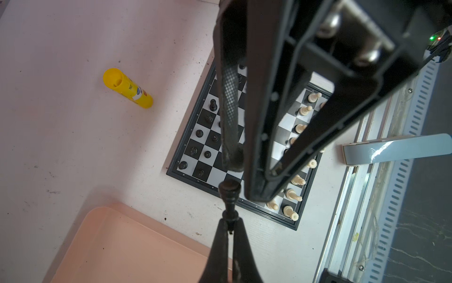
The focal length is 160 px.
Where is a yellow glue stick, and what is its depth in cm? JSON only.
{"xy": [128, 88], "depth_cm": 21.5}
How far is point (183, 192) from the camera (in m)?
0.291
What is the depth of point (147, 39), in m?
0.302
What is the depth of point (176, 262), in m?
0.280
